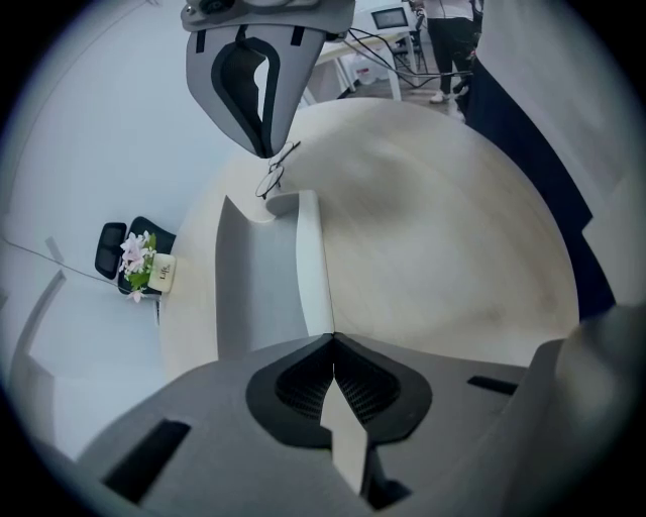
> What's the range from the camera to the spot at pixel (316, 148) in metres? Digits only.
0.192
> Is the spot at pixel (333, 124) more in the foreground than the spot at pixel (406, 133)? Reply YES or NO.
NO
> Along the viewing direction, how far away is the spot at pixel (265, 292) in metres? Digits only.
0.162
> depth of the spot at pixel (257, 146)
Use metres. Digits only.
0.101
> How distant is the spot at pixel (257, 146) from the spot at pixel (462, 256) in metres? Digits only.
0.178
> How far are the spot at pixel (322, 298) and the spot at pixel (316, 148) from each other in metres? Digits only.
0.202
